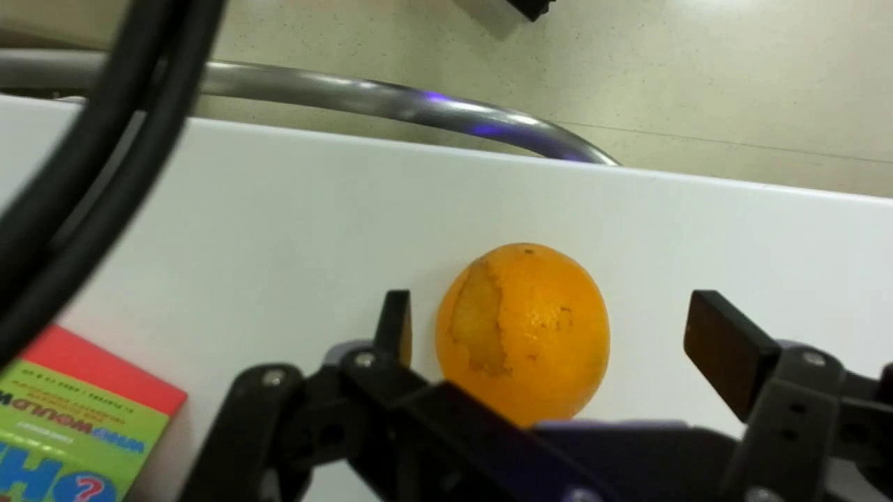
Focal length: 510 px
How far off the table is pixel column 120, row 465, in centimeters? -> 6.7 cm
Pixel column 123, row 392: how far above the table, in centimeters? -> 2.7 cm
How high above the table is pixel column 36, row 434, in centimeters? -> 7.1 cm
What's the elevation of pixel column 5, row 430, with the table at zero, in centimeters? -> 7.5 cm
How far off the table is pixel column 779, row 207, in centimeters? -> 0.0 cm
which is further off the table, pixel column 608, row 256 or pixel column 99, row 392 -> pixel column 99, row 392
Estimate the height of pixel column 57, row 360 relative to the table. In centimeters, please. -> 2.7 cm
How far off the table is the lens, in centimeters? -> 28.3 cm
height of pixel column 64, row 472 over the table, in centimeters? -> 7.6 cm
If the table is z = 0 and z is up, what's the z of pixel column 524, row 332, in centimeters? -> 8.4 cm
